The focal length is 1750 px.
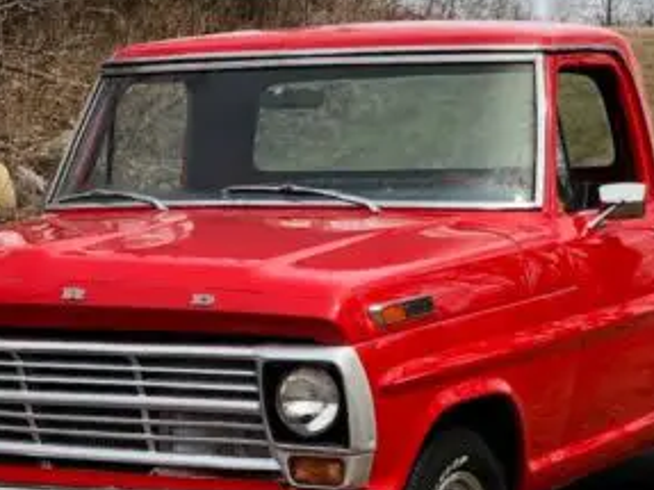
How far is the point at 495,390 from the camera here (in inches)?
210

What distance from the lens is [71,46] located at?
2315 cm

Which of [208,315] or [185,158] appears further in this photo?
[185,158]

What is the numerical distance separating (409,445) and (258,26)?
21774mm

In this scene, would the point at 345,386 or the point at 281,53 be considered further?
the point at 281,53

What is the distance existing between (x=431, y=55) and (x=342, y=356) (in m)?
1.85

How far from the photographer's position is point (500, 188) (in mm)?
5951

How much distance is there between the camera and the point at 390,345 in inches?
190

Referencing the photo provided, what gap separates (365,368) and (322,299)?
0.22 meters

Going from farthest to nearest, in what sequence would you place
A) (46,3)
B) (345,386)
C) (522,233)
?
(46,3), (522,233), (345,386)

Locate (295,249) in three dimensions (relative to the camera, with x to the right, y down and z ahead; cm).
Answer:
(-9, 1, 517)

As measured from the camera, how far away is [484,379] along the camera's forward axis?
17.4ft

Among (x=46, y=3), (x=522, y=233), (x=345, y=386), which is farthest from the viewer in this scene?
(x=46, y=3)

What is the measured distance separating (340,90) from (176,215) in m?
0.77

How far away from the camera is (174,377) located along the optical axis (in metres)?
4.85

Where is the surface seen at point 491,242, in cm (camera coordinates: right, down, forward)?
(52, -1, 550)

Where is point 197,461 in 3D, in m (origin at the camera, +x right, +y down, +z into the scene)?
(-0.36, 0.60, 4.86)

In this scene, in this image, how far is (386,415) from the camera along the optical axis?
15.8ft

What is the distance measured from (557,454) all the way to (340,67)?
158 cm

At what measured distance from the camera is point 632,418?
20.9 feet

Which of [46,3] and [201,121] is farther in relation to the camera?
[46,3]

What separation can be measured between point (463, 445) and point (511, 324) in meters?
0.43

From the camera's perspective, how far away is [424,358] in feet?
16.4
